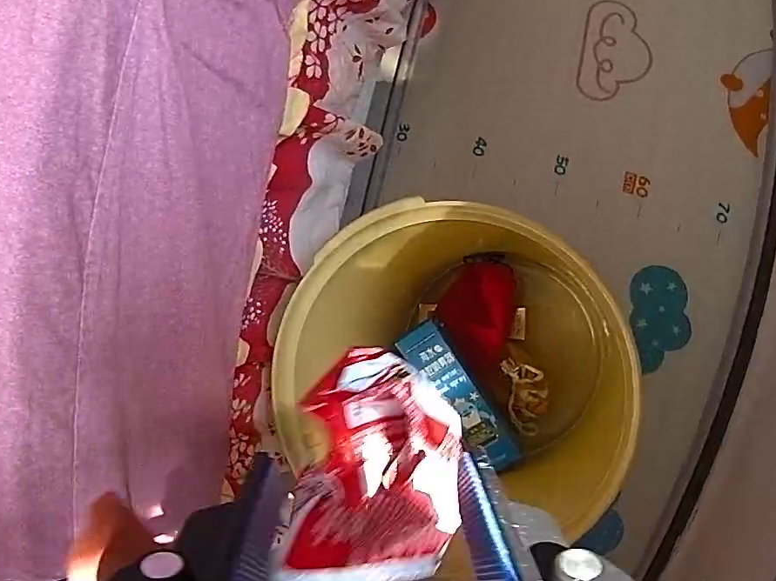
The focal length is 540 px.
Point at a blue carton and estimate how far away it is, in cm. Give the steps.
Position in the image: (484, 428)
Edges: (412, 330), (510, 465)
Apparent size = √((510 − 412)² + (465 − 330)²) = 167 px
Physical size ≈ 18.3 cm
Distance from the camera = focal length × physical size ÷ apparent size = 540 × 18.3 ÷ 167 = 59.2 cm
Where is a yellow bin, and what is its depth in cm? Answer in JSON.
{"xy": [363, 290], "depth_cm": 48.6}
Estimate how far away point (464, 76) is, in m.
0.613
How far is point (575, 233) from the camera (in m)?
0.580
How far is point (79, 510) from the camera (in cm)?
31.2
